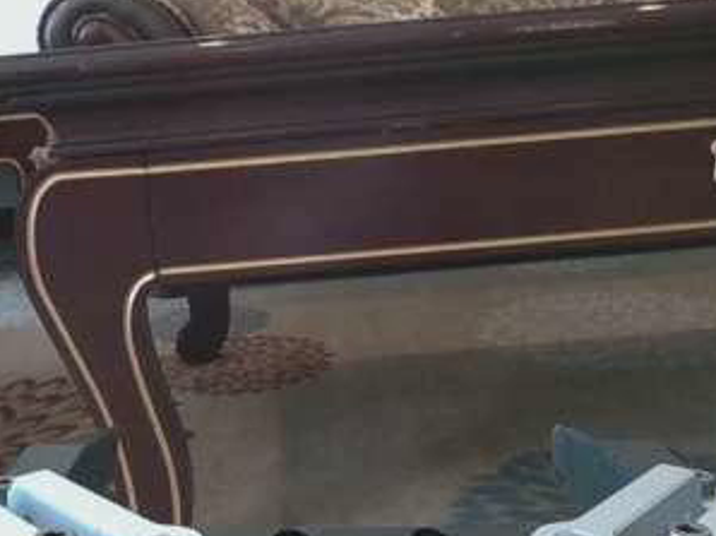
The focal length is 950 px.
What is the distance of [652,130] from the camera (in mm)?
842

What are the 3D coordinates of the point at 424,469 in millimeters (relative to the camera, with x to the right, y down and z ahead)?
(76, 237, 1138)

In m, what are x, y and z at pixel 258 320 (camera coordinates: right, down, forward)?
(-0.188, 0.098, 1.777)

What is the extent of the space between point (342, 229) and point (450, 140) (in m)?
0.122

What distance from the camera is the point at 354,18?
2.187 meters

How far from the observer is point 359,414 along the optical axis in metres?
1.317

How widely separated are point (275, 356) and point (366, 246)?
0.771m

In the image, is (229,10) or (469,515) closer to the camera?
(469,515)

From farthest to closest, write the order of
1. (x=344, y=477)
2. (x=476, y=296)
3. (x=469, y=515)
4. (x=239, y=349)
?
(x=476, y=296), (x=239, y=349), (x=344, y=477), (x=469, y=515)

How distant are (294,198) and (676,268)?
52.36 inches

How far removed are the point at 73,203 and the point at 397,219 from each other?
0.284 m

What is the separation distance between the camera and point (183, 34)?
75.08 inches

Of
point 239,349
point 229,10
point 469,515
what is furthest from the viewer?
point 229,10

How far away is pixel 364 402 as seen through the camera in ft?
4.448

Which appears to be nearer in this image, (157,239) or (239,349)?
(157,239)

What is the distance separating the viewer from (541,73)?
816 mm

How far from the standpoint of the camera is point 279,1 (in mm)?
2264

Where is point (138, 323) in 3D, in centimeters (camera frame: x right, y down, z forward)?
(-19.8, 4.9, 84.2)

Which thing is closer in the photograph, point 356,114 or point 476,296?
point 356,114

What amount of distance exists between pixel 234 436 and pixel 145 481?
389 mm

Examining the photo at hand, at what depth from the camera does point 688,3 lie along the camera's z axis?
31.78 inches

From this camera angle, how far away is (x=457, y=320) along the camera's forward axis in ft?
5.600

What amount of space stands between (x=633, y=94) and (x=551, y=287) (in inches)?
42.30
